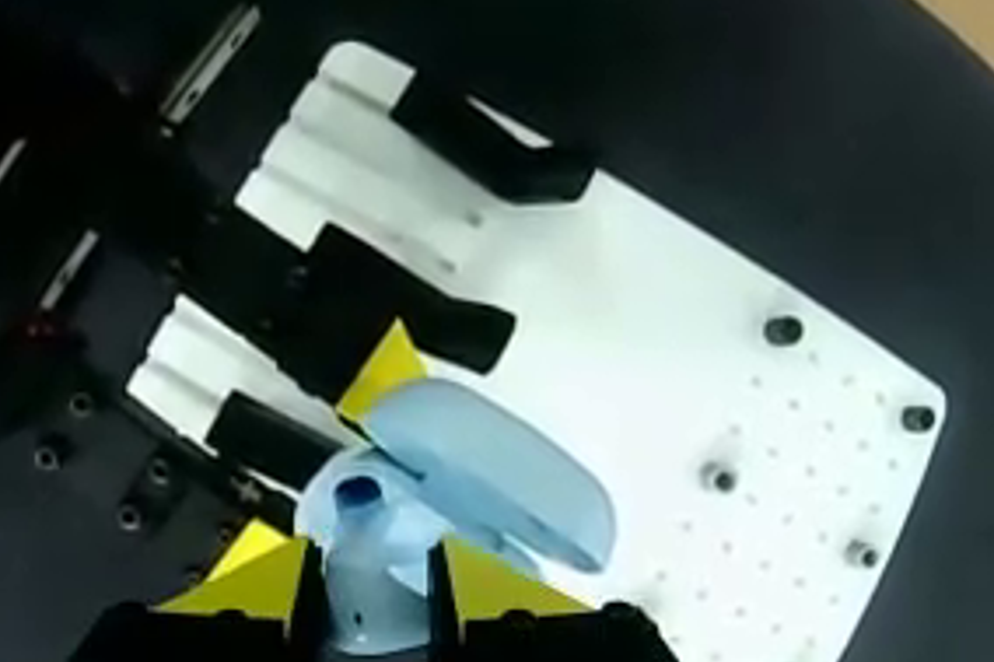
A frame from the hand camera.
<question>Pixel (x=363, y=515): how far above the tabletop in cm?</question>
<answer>Its height is 12.7 cm.</answer>
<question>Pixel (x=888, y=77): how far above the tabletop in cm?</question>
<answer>It's 0.0 cm up.</answer>
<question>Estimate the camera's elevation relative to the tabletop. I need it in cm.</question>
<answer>The camera is at 25.6 cm.</answer>
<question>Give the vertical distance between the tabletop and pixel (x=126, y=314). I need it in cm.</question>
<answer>It's 0.0 cm up.</answer>
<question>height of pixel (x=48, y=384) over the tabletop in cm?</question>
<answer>It's 11.9 cm up.</answer>
